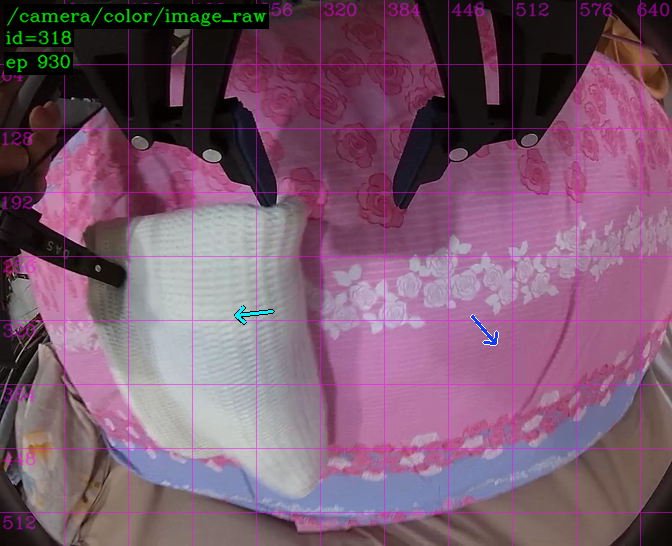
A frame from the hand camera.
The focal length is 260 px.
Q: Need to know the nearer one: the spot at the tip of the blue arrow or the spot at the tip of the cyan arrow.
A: The spot at the tip of the cyan arrow.
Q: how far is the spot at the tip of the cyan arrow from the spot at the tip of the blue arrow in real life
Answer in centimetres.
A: 22.3 cm.
